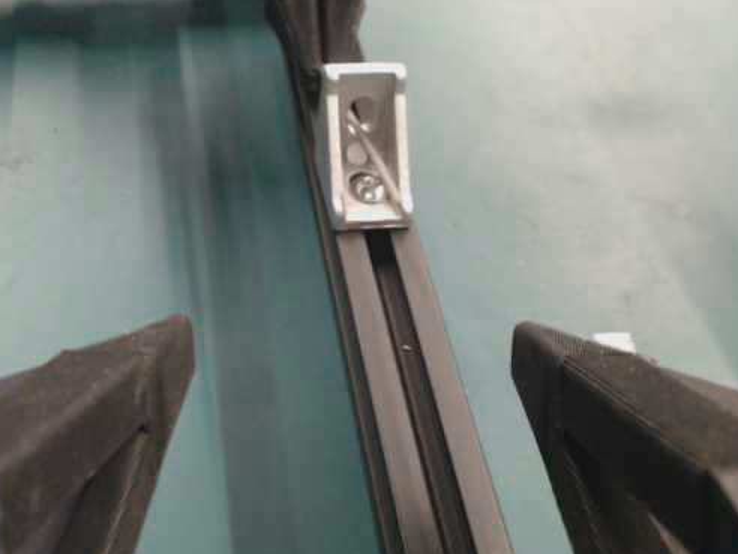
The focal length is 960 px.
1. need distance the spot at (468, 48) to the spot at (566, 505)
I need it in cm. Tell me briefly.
Just about 24.5 cm.
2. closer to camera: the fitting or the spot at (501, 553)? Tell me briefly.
The spot at (501, 553) is closest.
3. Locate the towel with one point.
I don't see any towel in this image.
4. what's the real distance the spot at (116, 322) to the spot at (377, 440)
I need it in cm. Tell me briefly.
~8.6 cm
